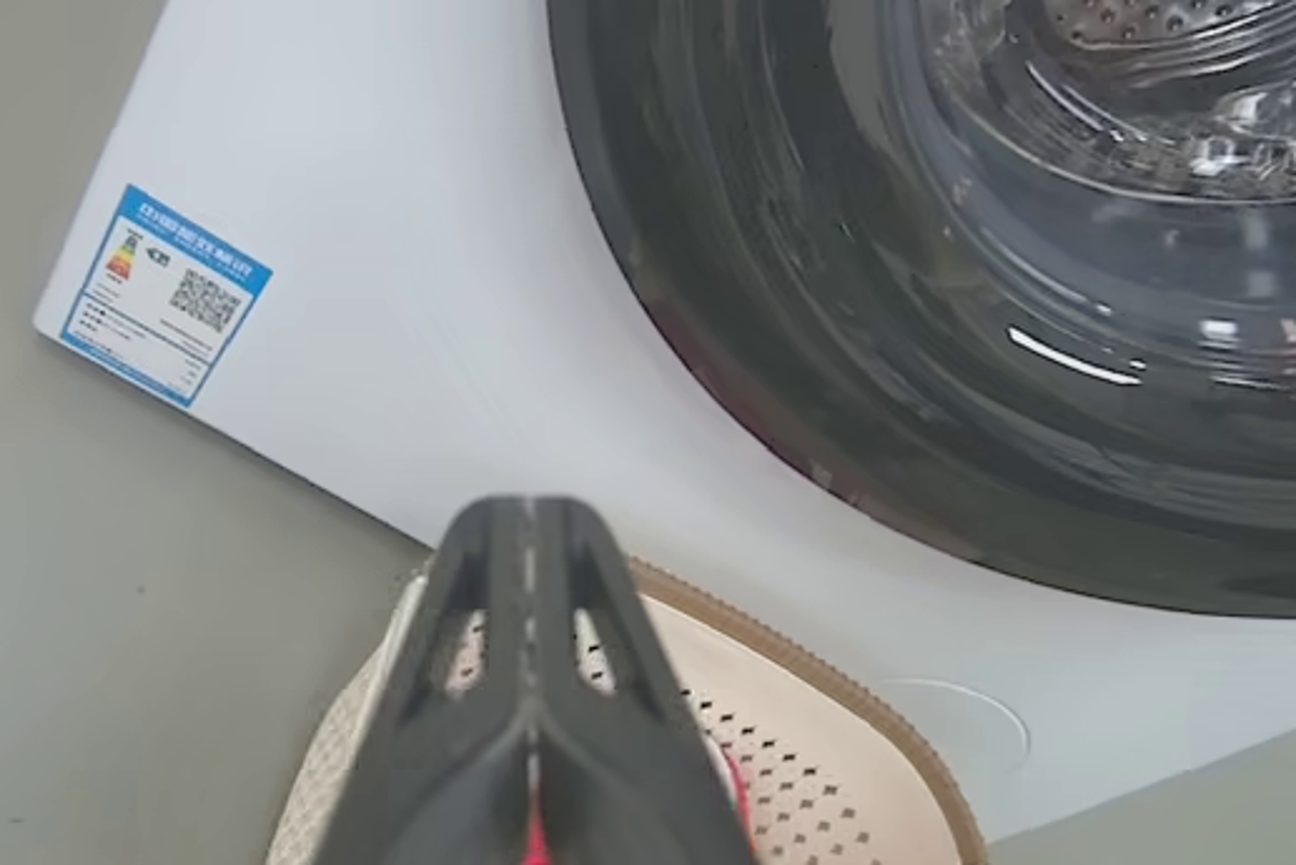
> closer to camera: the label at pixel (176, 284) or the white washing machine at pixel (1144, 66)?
The white washing machine.
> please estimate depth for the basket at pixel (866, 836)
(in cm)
About 59.0cm.
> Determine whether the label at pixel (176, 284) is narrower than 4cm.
No.
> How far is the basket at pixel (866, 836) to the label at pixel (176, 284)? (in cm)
About 41.5cm.
